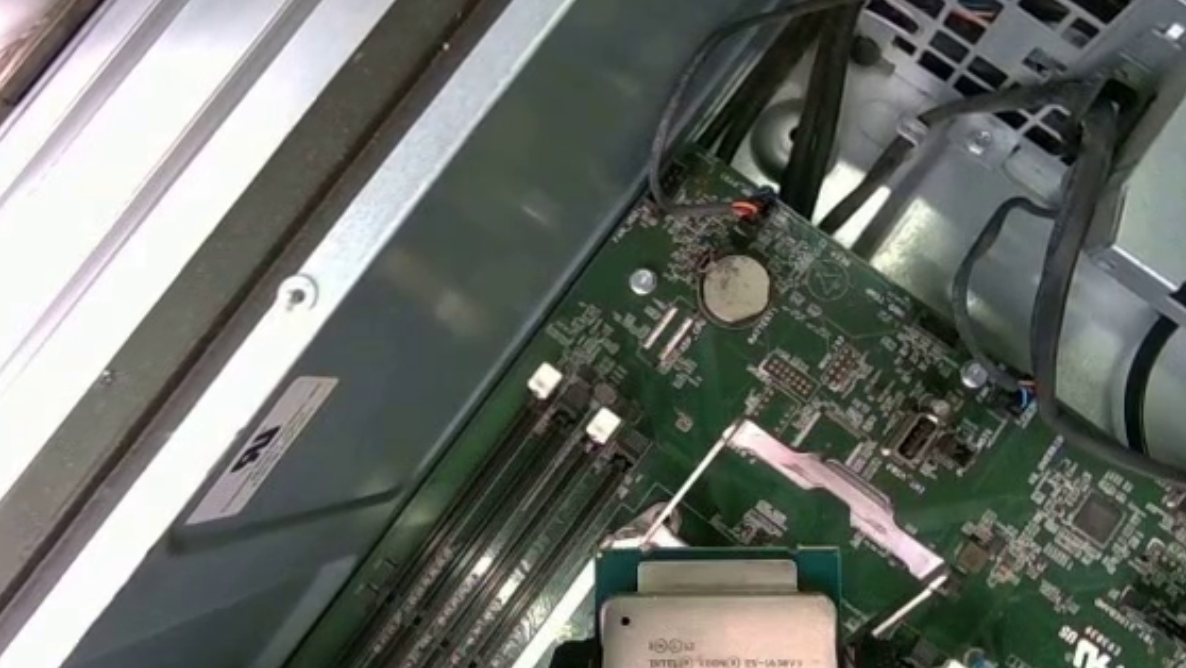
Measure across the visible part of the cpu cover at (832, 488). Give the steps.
Real size ≈ 6.8 cm
Edge pixels: (742, 425), (940, 565)
Apparent size = √((940 − 742)² + (565 − 425)²) = 242 px
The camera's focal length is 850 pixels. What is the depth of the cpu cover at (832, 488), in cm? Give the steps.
Depth = focal length × real size ÷ apparent size = 850 × 6.8 ÷ 242 = 23.9 cm
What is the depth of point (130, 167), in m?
0.286
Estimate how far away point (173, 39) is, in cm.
29.3
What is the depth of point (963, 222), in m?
0.266
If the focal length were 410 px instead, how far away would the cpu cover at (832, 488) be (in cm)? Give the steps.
Depth = focal length × real size ÷ apparent size = 410 × 6.8 ÷ 242 = 11.5 cm
